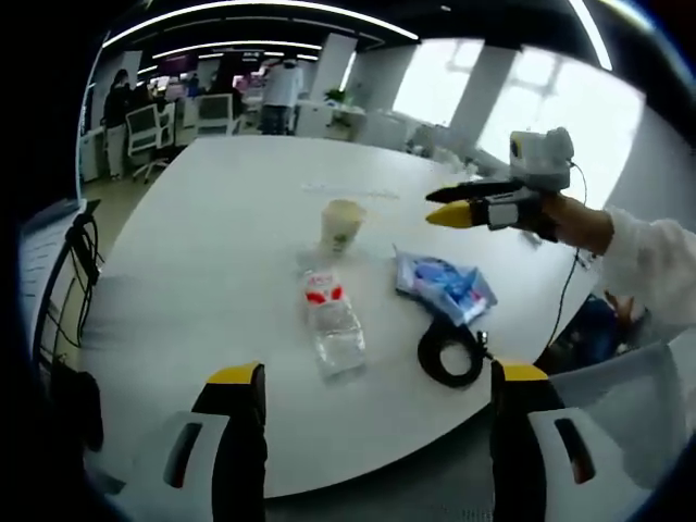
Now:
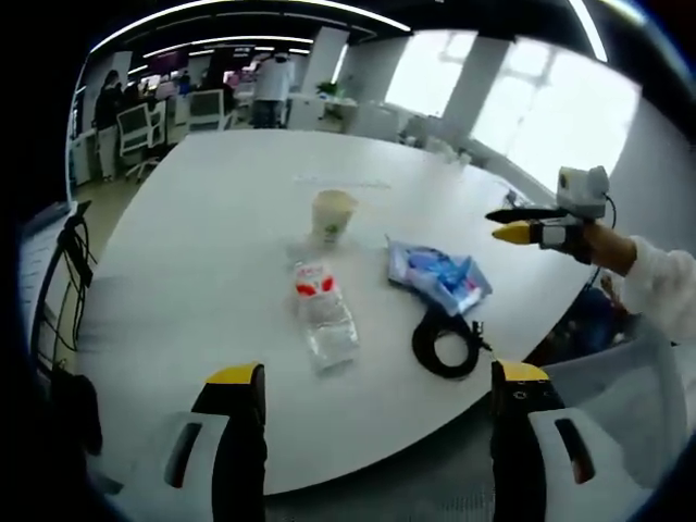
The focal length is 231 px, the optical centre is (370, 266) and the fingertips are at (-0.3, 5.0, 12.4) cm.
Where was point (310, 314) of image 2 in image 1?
[320, 321]
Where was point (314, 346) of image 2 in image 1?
[323, 353]
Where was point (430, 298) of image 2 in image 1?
[435, 308]
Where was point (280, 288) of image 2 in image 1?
[288, 294]
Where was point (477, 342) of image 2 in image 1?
[482, 351]
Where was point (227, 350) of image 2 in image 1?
[235, 353]
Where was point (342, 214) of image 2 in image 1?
[351, 224]
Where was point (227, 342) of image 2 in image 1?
[234, 345]
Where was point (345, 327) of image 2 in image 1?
[353, 336]
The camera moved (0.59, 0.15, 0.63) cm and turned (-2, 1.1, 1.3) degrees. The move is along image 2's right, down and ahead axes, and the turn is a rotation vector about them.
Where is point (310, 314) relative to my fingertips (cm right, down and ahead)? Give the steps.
Match in image 1: (320, 321)
Lens distortion: small
With the camera's turn undone = (320, 321) rotated by (2, -1.1, -1.3) degrees = (317, 314)
Shift in x = 317 - 310 = 7 px, too small to triangulate
Depth by eye: about 24.3 cm
Right of the camera: about -6.5 cm
Down from the camera: about 5.2 cm
From the fingertips = (right, down, depth) - fingertips = (-6.5, 5.2, 24.3) - (-0.3, 5.0, 12.4) = (-6.2, 0.2, 11.9) cm
If I closed now, would that point be between the fingertips? no
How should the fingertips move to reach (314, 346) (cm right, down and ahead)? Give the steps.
Match in image 1: (323, 353)
Lens distortion: small
With the camera's turn undone = (323, 353) rotated by (2, -1.1, -1.3) degrees = (321, 345)
Shift in x = 321 - 314 = 7 px, too small to triangulate
Depth by eye: about 23.7 cm
Right of the camera: about -6.0 cm
Down from the camera: about 8.7 cm
From the fingertips = (right, down, depth) - fingertips = (-6.0, 8.7, 23.7) - (-0.3, 5.0, 12.4) = (-5.7, 3.7, 11.3) cm
If I closed now, would that point be between the fingertips? no
